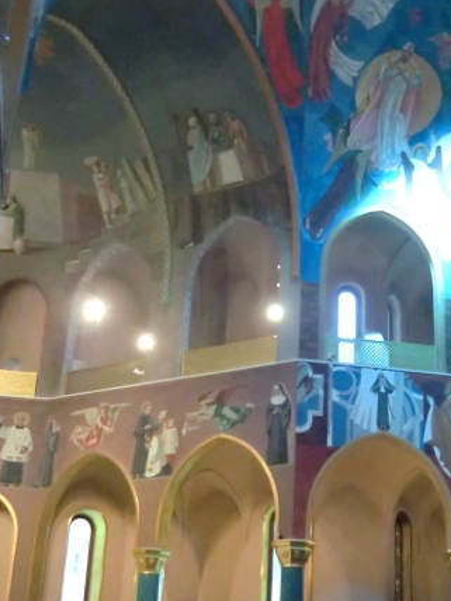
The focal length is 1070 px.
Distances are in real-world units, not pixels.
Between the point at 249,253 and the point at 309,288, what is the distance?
2746mm

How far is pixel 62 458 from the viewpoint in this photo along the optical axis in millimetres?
21592

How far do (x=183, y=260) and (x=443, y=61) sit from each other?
646cm

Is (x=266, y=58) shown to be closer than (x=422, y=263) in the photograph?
Yes

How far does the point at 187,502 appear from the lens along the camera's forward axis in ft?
72.7

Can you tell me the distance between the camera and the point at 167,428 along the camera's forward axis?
20.5m

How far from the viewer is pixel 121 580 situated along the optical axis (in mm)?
22089

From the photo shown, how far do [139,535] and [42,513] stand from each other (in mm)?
2272

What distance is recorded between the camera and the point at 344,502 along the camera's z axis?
72.3 feet

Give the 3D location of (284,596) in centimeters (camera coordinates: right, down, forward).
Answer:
(102, 492, 1846)

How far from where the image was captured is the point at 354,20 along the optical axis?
64.5 ft

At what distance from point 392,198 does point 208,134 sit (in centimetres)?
380

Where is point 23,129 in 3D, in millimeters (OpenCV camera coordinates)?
(-4085, -3481, 22112)

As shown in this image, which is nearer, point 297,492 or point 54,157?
point 297,492

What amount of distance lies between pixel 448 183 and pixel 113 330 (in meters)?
7.68

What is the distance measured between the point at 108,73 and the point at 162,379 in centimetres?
595

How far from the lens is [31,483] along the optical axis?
2152cm

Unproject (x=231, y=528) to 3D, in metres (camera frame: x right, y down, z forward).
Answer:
(0.15, 4.58, 22.31)

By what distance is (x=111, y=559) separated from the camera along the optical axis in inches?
877

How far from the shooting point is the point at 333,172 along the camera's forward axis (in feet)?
66.2
